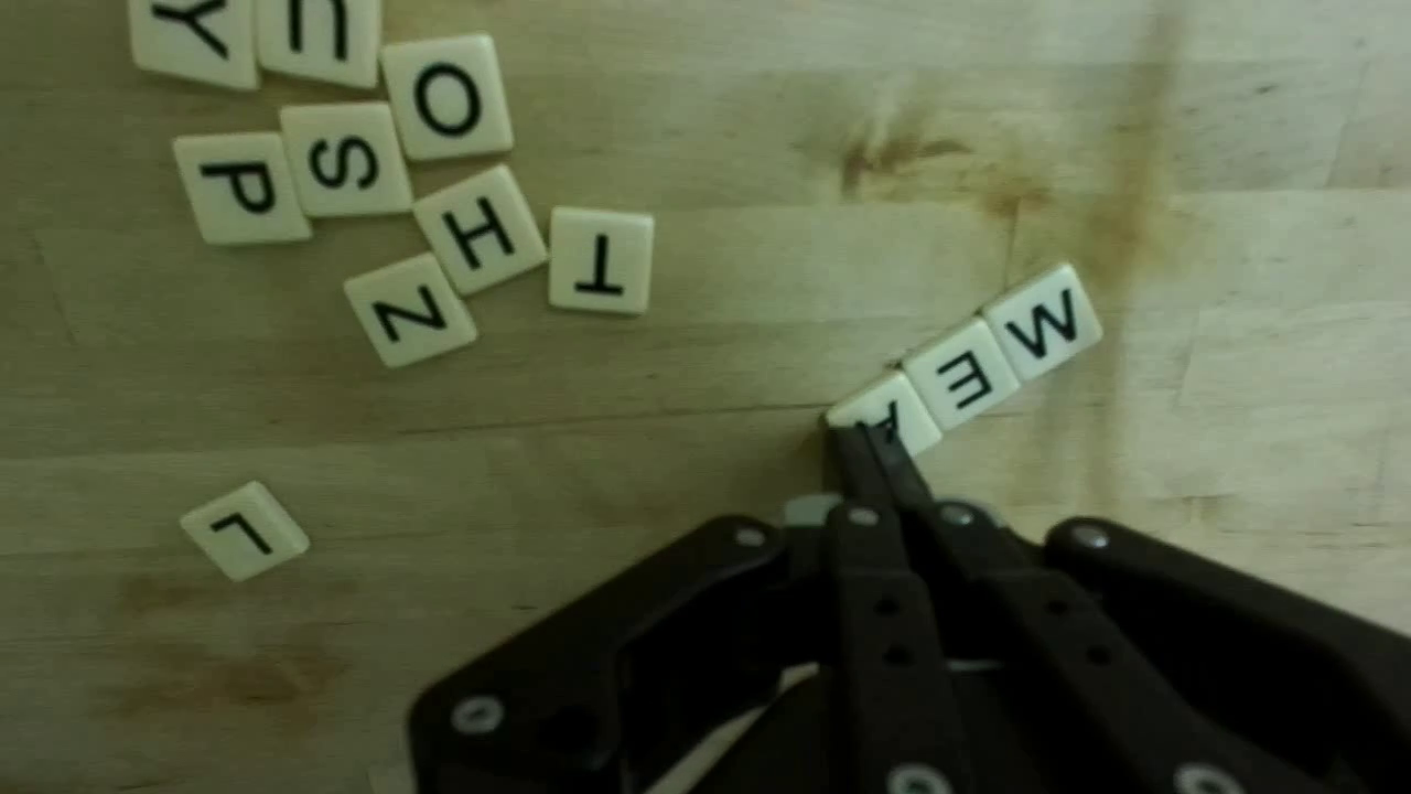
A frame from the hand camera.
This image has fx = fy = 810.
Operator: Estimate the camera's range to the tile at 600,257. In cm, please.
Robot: I'd estimate 15.0 cm.
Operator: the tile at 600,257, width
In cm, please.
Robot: Around 1.8 cm across.
